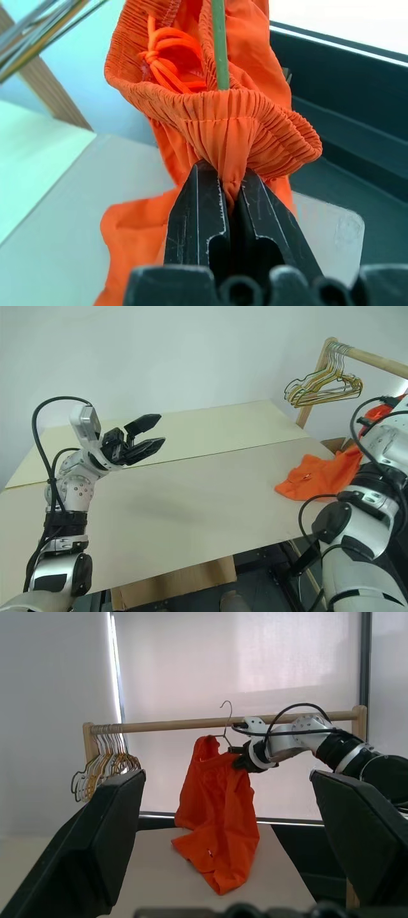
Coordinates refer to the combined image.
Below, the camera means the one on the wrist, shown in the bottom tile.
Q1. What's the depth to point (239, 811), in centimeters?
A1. Approximately 60 cm.

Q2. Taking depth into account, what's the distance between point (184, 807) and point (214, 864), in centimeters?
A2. Approximately 24 cm.

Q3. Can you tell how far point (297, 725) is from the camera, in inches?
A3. Approximately 18 in.

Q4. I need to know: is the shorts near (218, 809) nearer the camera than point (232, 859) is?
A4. No.

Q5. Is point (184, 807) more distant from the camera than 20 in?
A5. Yes.

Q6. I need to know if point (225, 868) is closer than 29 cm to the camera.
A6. No.

